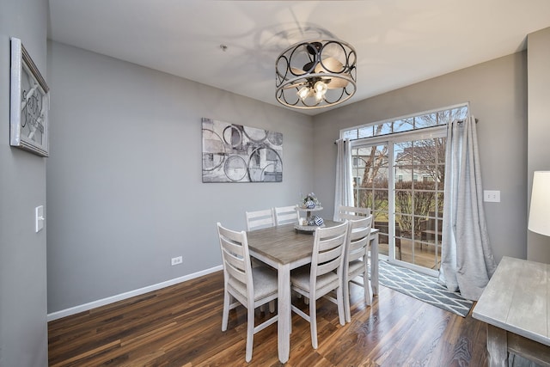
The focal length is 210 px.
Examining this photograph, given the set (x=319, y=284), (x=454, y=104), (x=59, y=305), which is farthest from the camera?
(x=454, y=104)

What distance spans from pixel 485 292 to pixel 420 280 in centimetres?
195

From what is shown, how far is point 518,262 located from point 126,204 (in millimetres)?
3512

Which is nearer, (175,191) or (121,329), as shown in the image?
(121,329)

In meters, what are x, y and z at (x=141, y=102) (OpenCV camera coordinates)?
(-1.57, -0.95, 2.52)

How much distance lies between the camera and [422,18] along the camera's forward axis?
1.78 metres

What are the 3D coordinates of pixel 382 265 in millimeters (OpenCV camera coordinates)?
(1655, 1252, 3291)

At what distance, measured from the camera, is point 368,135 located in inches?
141

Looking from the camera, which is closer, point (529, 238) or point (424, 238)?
point (529, 238)

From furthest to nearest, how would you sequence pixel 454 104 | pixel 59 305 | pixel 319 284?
pixel 454 104, pixel 59 305, pixel 319 284

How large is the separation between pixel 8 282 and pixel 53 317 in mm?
1926

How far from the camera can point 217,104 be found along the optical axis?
10.2 ft

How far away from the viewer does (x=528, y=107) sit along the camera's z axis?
2031mm

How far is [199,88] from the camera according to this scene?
2947 mm

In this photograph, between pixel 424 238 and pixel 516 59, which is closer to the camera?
pixel 516 59

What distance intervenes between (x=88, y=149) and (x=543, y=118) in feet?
14.3

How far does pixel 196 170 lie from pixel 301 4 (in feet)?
7.12

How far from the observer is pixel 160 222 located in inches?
104

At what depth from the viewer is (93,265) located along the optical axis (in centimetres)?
224

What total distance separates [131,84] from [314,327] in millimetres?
3084

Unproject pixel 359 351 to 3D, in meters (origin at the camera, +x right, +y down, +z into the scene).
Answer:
(0.65, 1.30, 1.66)

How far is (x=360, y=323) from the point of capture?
197 centimetres

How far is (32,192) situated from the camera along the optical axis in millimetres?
1063
